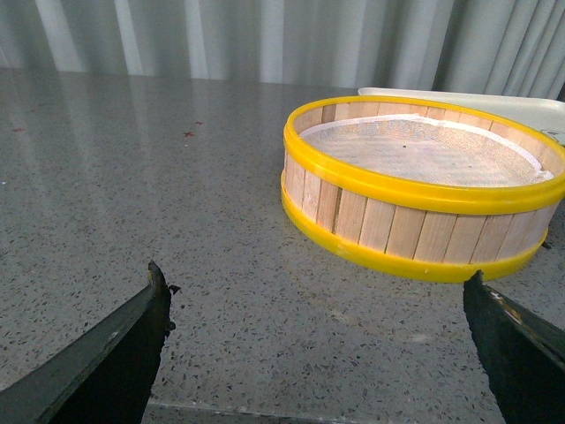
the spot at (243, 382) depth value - 164 mm
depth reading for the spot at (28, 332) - 183 mm
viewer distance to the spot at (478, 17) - 647 mm
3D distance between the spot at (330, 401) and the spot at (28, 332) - 158 mm
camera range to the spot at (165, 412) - 152 mm
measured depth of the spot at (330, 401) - 158 mm
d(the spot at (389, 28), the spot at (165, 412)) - 751 mm
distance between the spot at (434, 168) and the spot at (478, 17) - 514 mm
